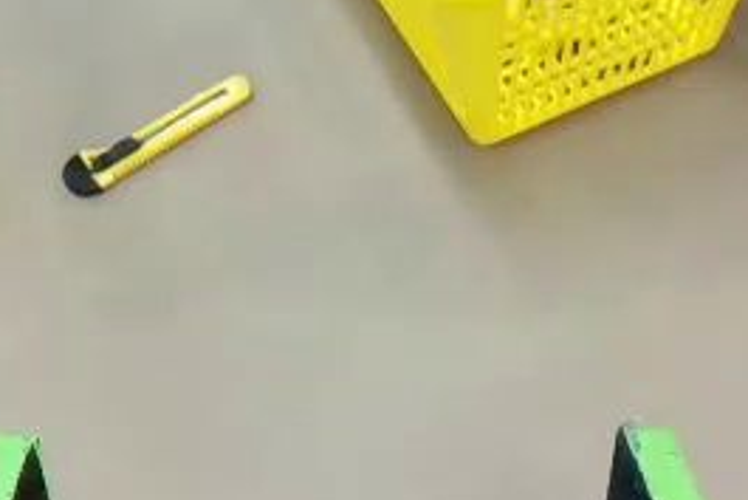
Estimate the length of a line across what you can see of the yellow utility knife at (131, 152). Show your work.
Actual size: about 14.3 cm
Edges: (66, 185), (250, 93)
Size in the image = sqrt((250 - 66)^2 + (185 - 93)^2) = 206 px
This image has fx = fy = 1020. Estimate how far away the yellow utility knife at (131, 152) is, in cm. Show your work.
Depth = focal length * actual size / size in the image = 1020 * 14.3 / 206 = 70.8 cm
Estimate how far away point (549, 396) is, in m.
0.55
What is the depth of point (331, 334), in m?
0.59
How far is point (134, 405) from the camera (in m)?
0.58
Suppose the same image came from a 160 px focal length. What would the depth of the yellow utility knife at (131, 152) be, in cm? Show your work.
Depth = focal length * actual size / size in the image = 160 * 14.3 / 206 = 11.1 cm
